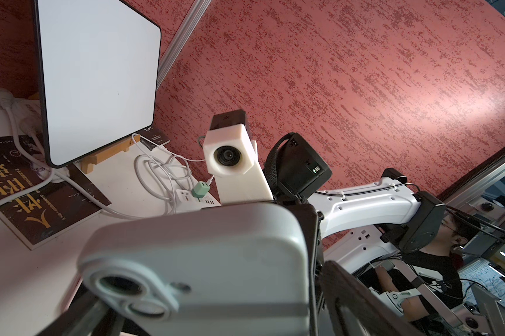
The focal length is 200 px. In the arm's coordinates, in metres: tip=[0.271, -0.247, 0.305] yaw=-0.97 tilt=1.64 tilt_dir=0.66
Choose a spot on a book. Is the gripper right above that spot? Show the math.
Book: at (52, 217)
Going straight down, the gripper lands: below the image
Offset right in the image: about -0.148 m
Offset up in the image: about 0.197 m
Image right, in the arm's axes = (cos(yaw), sin(yaw)) = (cos(-0.97), sin(-0.97)) = (0.565, -0.825)
Image up, in the arm's axes = (-sin(yaw), cos(yaw)) = (0.825, 0.565)
Move = offset right * image right + offset up * image up = -0.148 * (0.565, -0.825) + 0.197 * (0.825, 0.565) = (0.079, 0.233) m
New position = tip + move = (0.271, -0.247) + (0.079, 0.233) = (0.350, -0.014) m
Length of the move = sqrt(0.079^2 + 0.233^2) = 0.246 m
Lined up (within 0.02 m)? 0.246 >= 0.02, so no
